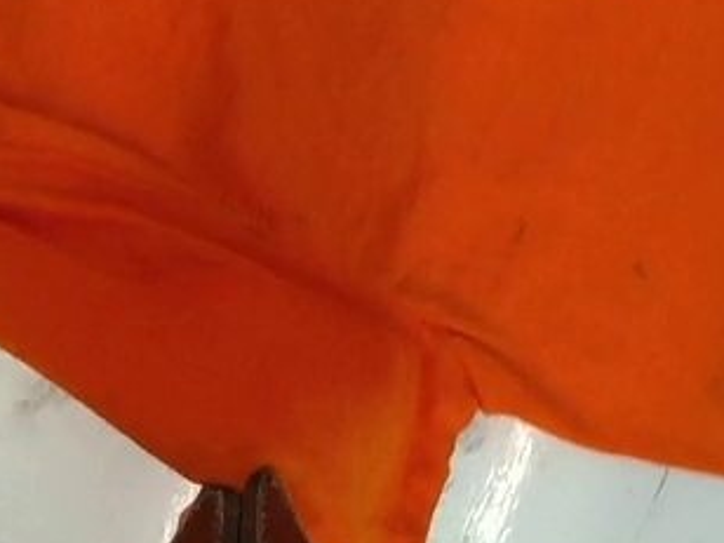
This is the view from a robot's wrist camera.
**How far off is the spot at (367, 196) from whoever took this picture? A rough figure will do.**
Maybe 0.27 m.

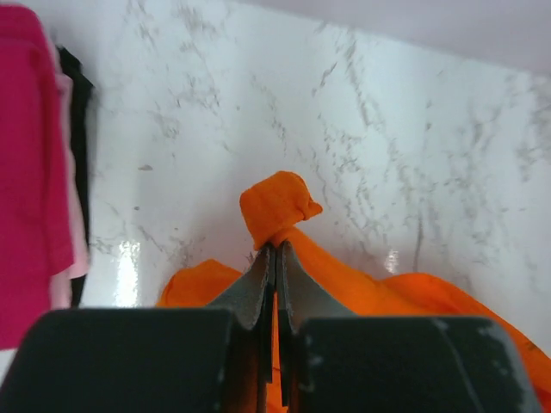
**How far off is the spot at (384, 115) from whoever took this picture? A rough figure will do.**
Maybe 0.37 m.

